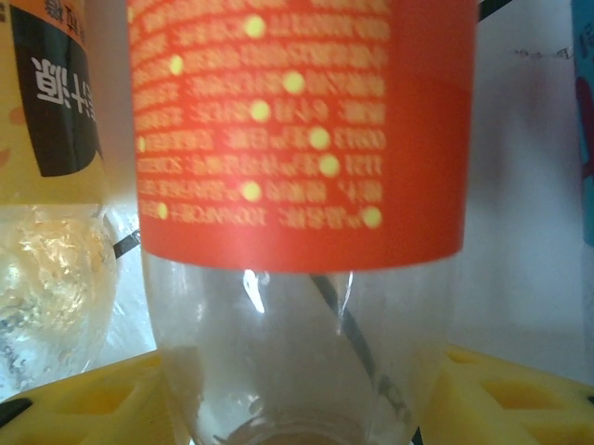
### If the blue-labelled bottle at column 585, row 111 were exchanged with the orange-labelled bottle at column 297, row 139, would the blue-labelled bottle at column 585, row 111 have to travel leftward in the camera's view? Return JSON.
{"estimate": "yes"}

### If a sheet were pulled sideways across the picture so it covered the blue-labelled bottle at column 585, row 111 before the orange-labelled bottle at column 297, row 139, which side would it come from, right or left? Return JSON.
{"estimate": "right"}

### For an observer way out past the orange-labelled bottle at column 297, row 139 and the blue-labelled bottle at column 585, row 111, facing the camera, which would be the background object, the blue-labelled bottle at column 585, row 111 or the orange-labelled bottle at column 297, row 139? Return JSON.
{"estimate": "the orange-labelled bottle"}

